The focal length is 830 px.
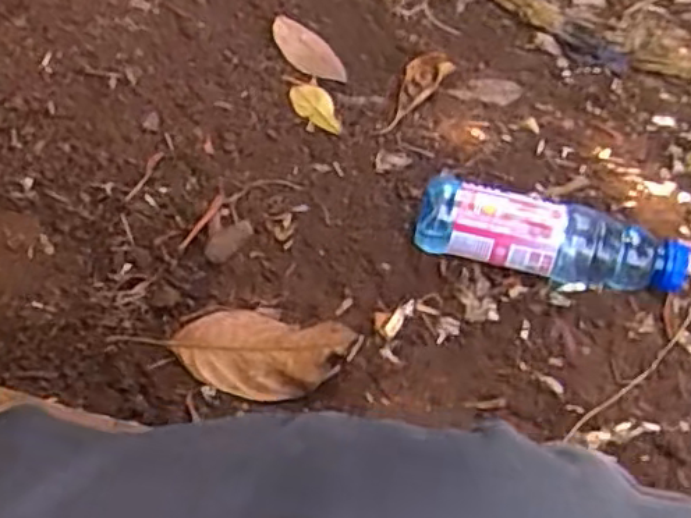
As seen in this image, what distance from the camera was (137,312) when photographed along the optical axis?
2.093 ft

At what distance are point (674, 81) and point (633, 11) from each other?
0.197 meters

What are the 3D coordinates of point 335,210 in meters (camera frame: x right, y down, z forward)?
(-0.009, -0.043, 0.744)

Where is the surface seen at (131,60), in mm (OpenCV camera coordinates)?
(-204, -190, 804)

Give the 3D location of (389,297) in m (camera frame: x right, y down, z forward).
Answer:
(0.036, 0.031, 0.673)

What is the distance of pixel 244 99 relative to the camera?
2.726 feet

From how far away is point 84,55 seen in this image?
2.609 feet

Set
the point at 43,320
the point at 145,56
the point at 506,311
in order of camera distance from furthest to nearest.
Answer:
1. the point at 145,56
2. the point at 506,311
3. the point at 43,320

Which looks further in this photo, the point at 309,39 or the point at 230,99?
the point at 309,39

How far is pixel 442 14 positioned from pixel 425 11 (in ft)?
0.090

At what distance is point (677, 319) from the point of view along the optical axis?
69.4 cm

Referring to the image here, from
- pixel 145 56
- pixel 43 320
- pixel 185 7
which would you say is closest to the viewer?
pixel 43 320

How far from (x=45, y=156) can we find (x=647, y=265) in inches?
20.41

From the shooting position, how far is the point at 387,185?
0.774 m

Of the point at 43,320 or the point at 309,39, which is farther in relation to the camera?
the point at 309,39

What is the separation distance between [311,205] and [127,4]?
1.058ft

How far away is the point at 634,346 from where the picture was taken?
0.670 meters

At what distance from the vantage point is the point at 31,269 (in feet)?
2.140

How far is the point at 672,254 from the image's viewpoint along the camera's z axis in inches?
27.03

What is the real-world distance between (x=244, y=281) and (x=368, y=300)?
10.1cm

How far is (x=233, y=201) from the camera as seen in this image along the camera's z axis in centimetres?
72.9

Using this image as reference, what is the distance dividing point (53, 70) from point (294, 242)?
286 mm

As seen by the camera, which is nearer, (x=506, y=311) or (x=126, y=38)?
(x=506, y=311)
